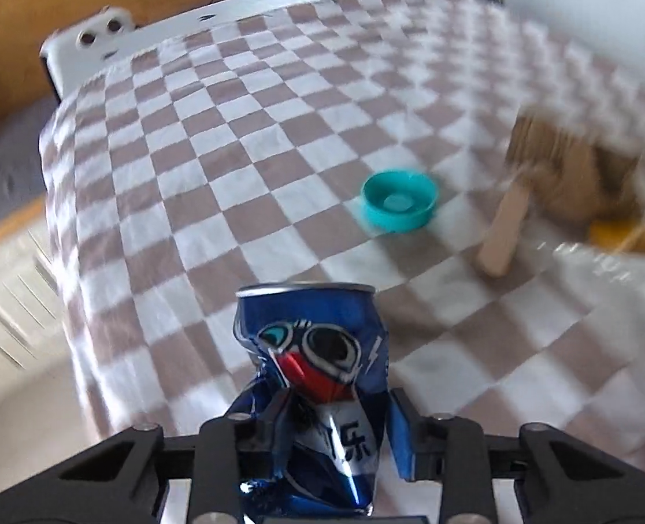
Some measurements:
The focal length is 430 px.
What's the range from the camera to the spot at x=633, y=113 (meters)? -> 0.374 m
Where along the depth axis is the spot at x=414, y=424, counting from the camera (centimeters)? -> 11.0 cm
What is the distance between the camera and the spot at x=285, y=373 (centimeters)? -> 13.2 cm
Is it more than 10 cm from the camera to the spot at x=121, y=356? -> yep
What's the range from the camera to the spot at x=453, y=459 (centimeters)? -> 7.8 cm
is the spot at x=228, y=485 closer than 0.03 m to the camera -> nope
